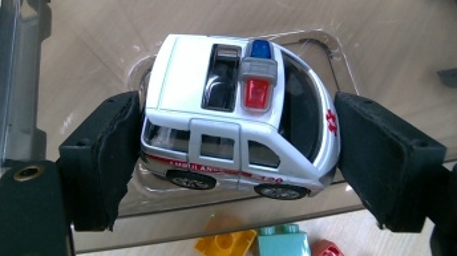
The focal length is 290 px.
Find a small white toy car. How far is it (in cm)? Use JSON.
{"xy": [241, 129], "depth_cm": 8.0}
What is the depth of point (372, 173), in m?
0.078
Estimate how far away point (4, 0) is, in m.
0.141
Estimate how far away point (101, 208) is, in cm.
7.1
